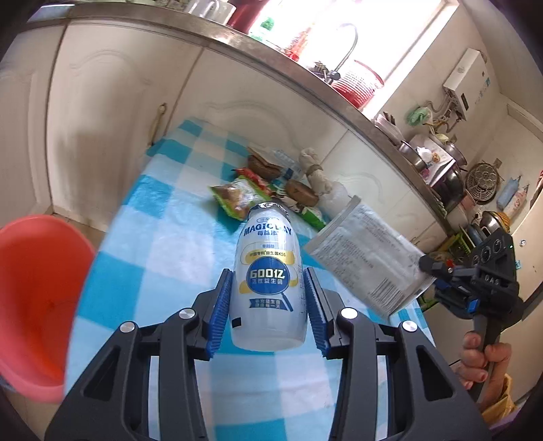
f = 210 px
Of the green packet located at <240, 195> and the white plastic probiotic drink bottle, which lies nearer to the camera? Tell me briefly.
Answer:
Going with the white plastic probiotic drink bottle.
How much is the width of the white plastic probiotic drink bottle? No need to be exact. Tell me briefly.
Answer:
Roughly 37 mm.
Distance, the green packet located at <240, 195> to the white plastic probiotic drink bottle located at <268, 314>? No need to be exact. Tell me briefly.
Answer:
It comes to 180 mm.
